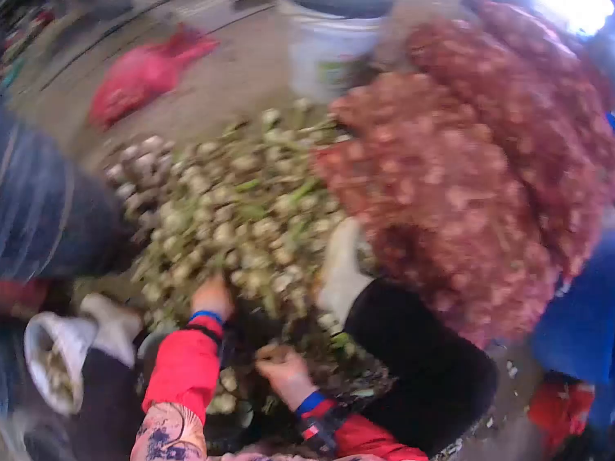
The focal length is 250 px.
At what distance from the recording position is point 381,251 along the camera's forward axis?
2.030 ft

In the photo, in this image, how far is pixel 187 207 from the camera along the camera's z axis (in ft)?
1.994

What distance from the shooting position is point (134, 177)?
0.659 m

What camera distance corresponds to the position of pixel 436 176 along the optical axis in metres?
0.431

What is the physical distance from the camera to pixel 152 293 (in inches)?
23.69

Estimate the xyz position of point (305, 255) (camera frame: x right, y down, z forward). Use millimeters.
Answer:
(-6, 65, 666)

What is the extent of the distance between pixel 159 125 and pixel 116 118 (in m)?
0.253

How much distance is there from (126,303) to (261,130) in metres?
0.683

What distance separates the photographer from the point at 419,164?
17.72 inches

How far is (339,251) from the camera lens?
608mm

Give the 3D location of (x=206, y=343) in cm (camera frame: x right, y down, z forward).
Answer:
(-16.0, 18.1, 35.2)

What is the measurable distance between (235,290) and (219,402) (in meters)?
0.290

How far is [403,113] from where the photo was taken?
0.449 m

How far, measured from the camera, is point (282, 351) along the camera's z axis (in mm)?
412

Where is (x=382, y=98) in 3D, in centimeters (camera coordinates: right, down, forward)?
(16.4, -28.5, 47.9)
